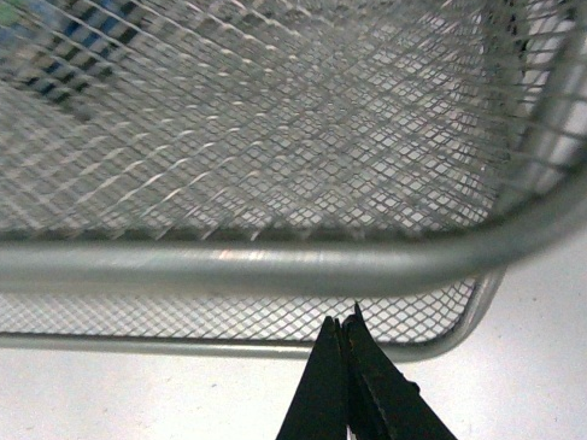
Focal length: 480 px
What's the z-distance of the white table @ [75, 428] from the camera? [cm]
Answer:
21 cm
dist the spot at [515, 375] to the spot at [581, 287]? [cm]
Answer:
4 cm
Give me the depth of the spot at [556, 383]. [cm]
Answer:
18 cm
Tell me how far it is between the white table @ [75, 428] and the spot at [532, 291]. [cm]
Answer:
20 cm
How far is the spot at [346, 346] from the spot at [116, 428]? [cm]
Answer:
16 cm
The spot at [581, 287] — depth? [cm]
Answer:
19 cm
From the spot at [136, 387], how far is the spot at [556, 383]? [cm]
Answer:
17 cm
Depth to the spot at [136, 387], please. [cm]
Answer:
21 cm
